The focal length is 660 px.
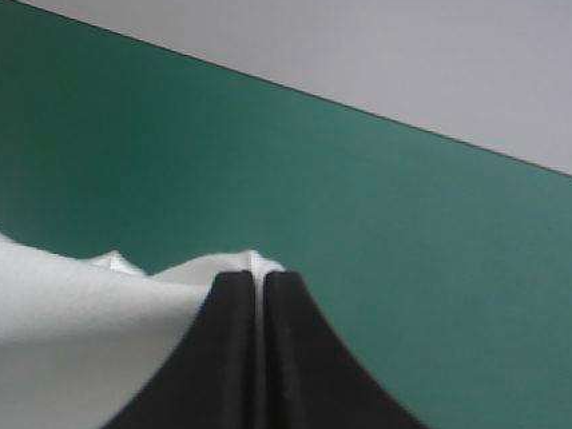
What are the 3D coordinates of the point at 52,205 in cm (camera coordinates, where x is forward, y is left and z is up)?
(52.6, 18.8, 0.7)

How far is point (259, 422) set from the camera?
4.75 inches

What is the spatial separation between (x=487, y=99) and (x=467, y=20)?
0.118 m

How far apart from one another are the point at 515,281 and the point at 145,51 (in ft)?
1.294

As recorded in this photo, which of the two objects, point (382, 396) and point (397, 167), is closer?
point (382, 396)

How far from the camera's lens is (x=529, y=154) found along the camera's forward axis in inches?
24.12

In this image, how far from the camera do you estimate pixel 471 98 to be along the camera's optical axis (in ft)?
2.119

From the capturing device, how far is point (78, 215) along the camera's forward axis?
523mm

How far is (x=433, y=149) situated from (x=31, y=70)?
0.382 meters

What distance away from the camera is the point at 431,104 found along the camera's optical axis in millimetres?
635

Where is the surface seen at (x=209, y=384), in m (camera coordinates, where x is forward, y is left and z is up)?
(0.083, 0.009, -0.021)

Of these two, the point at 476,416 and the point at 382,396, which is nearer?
the point at 382,396

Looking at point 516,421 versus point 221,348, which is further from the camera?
point 516,421

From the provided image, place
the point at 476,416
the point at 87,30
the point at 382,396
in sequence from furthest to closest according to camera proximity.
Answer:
1. the point at 87,30
2. the point at 476,416
3. the point at 382,396

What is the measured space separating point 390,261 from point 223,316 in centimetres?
44.3

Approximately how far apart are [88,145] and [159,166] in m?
0.066

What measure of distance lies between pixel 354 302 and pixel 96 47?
353mm

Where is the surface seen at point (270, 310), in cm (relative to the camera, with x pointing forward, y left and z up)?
(10.4, 0.2, -1.5)

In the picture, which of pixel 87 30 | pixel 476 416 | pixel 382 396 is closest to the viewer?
pixel 382 396

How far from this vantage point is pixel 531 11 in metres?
0.731

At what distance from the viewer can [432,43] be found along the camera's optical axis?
686mm

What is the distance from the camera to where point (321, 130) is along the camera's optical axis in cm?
60.2

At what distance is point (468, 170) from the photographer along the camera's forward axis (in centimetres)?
59.3
